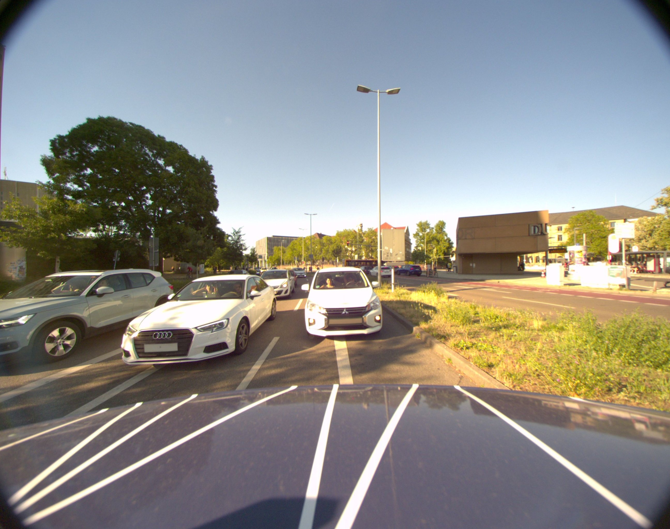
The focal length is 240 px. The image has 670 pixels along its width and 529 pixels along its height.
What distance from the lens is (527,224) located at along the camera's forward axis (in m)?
27.6

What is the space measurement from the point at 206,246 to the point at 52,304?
1790cm

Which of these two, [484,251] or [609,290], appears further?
[484,251]

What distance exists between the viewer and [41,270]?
23505 mm

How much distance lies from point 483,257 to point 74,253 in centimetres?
3872

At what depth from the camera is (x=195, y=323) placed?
12.4 ft

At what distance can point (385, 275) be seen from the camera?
1153 inches

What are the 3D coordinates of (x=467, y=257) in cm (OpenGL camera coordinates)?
(1873, 131, -3351)

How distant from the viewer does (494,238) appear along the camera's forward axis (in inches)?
1143

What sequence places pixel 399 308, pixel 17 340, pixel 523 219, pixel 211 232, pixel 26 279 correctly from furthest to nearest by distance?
pixel 211 232, pixel 523 219, pixel 26 279, pixel 399 308, pixel 17 340

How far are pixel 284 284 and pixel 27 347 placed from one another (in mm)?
7983

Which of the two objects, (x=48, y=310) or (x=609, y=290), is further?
(x=609, y=290)

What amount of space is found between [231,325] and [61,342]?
321 centimetres

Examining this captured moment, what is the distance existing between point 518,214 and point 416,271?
13.4 meters

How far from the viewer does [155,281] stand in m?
7.00

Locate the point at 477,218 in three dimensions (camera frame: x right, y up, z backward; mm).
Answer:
(17839, 6196, -29788)

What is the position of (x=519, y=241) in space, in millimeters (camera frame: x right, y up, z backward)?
(21711, 3031, -27954)

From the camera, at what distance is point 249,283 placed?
5755mm

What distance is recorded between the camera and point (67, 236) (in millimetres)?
9745

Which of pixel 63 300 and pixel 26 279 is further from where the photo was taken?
pixel 26 279

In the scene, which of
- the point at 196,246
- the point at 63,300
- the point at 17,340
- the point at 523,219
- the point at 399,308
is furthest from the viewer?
the point at 523,219

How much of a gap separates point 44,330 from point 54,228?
8334 mm

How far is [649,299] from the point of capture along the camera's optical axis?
9844 mm
